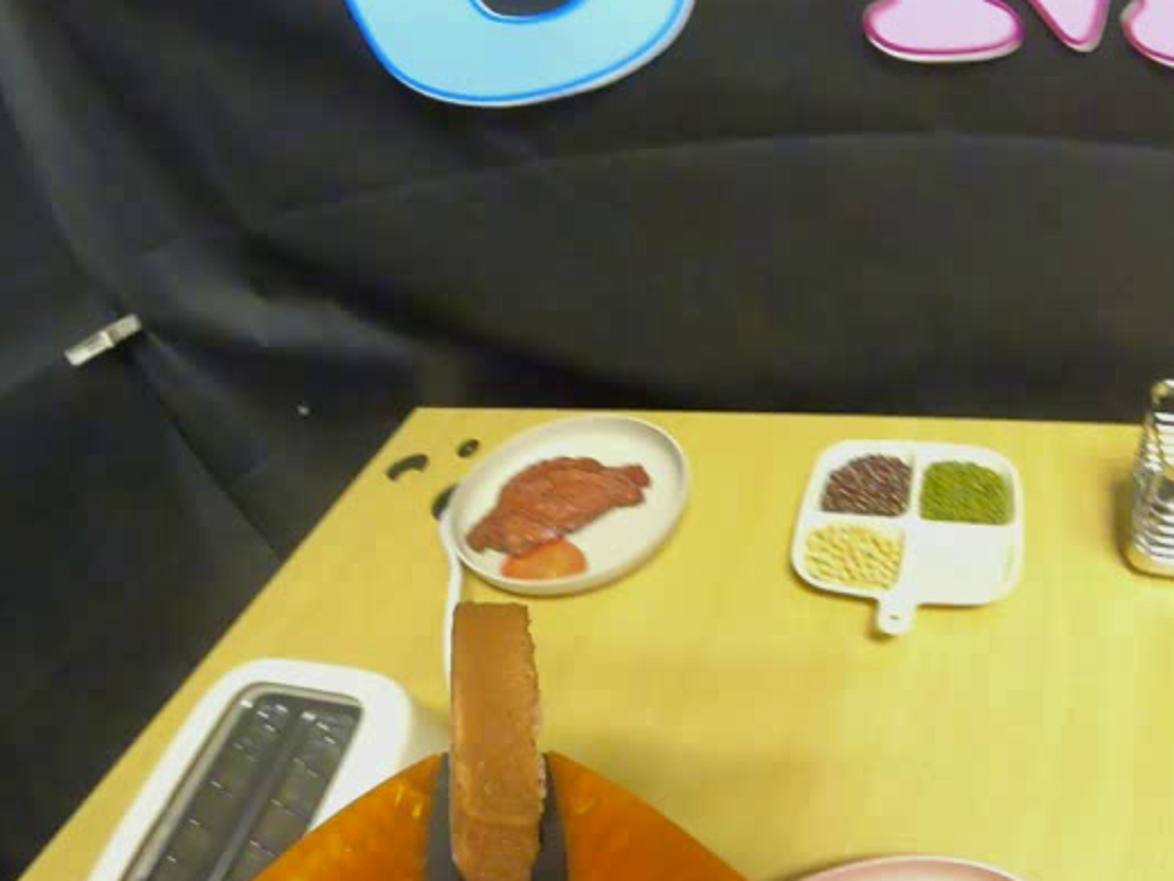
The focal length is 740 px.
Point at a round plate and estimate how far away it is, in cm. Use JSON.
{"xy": [620, 440], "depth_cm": 66.4}
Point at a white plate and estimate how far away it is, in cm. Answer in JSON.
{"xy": [961, 568], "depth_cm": 42.6}
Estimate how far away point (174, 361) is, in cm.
94.3
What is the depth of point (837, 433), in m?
0.62
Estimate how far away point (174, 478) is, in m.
0.98
